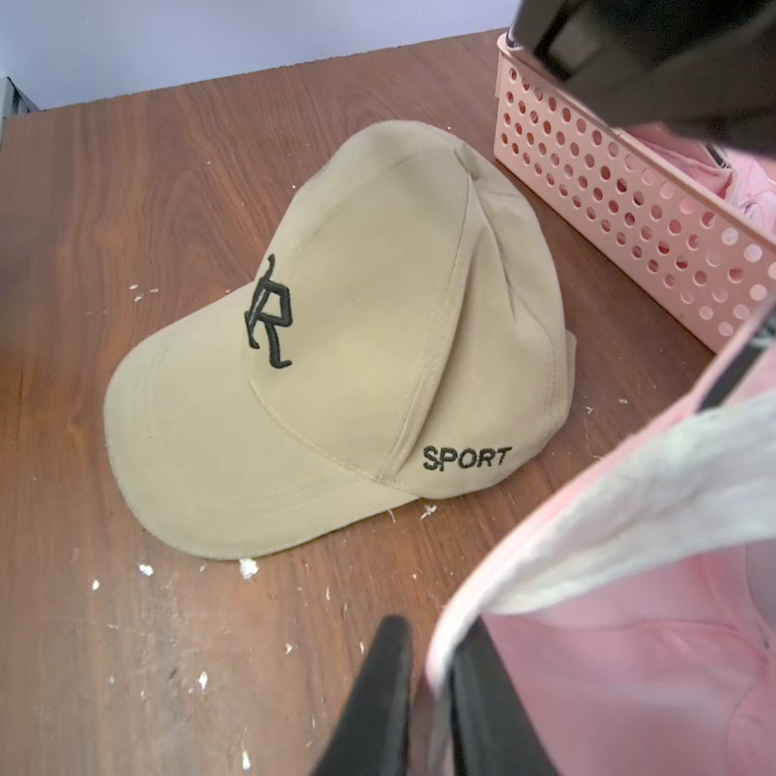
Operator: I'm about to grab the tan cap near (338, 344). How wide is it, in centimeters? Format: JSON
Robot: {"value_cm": 15.0}
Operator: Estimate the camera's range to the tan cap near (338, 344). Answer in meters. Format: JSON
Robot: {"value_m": 0.214}
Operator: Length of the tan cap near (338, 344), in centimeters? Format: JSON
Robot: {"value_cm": 24.4}
